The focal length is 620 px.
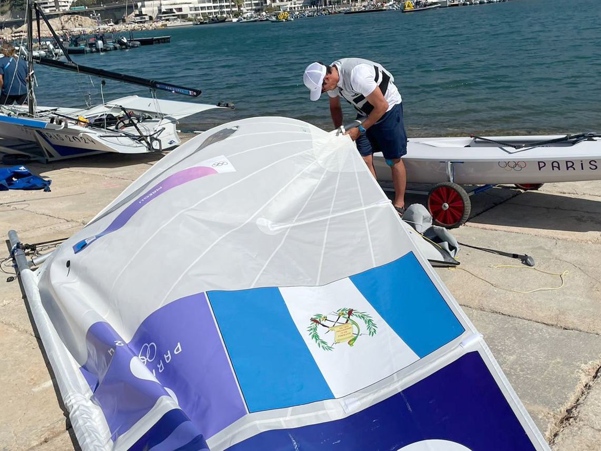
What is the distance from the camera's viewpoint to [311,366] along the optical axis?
2.76 metres

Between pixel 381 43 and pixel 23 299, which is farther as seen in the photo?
pixel 381 43

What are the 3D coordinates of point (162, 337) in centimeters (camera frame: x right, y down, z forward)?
(-67, 54, 302)

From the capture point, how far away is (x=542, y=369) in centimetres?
352

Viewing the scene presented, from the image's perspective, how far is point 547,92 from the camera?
18313 millimetres

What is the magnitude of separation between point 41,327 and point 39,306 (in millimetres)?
290

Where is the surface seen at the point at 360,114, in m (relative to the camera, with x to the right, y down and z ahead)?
(0.58, -1.06, 5.85)

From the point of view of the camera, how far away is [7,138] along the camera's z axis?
35.8ft

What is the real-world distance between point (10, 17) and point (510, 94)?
17132mm

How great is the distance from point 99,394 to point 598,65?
2377cm

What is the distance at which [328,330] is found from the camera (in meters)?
2.96

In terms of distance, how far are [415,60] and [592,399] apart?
2943 cm

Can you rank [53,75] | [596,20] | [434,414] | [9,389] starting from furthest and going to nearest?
[596,20]
[53,75]
[9,389]
[434,414]

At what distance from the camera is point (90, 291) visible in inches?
148

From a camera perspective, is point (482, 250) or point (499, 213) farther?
point (499, 213)

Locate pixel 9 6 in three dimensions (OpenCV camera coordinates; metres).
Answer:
(-7.53, -5.68, 16.34)

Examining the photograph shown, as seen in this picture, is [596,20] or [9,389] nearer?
[9,389]

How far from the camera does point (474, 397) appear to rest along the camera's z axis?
2.60 meters

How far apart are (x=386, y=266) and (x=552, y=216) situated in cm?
345

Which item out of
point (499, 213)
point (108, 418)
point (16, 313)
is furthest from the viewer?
point (499, 213)

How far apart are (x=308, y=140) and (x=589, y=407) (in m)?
2.52

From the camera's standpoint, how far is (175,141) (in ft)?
32.0

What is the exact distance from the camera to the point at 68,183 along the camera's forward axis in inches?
346
